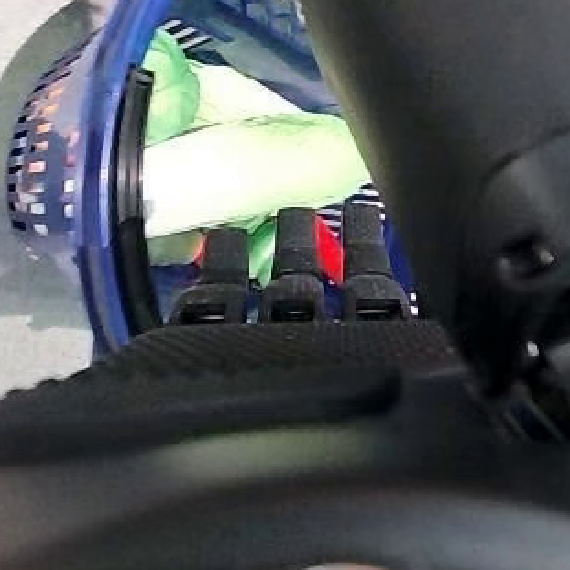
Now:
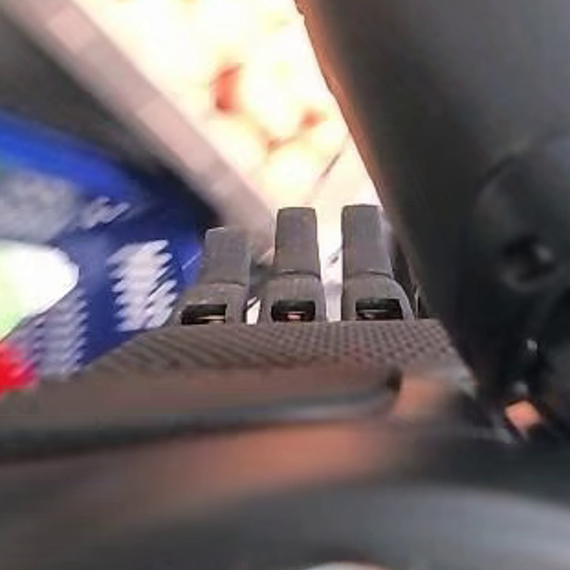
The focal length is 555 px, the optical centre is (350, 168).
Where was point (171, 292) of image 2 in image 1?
hidden
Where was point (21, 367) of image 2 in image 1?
hidden
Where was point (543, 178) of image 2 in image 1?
on the gripper
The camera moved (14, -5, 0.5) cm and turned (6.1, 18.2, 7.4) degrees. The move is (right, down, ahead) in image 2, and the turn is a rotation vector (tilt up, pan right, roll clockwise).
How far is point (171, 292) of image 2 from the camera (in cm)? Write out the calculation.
Match in image 1: hidden, so can't triangulate
Estimated depth ≈ 56.8 cm
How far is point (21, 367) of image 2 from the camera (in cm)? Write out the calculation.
Match in image 1: hidden, so can't triangulate
Estimated depth ≈ 53.2 cm
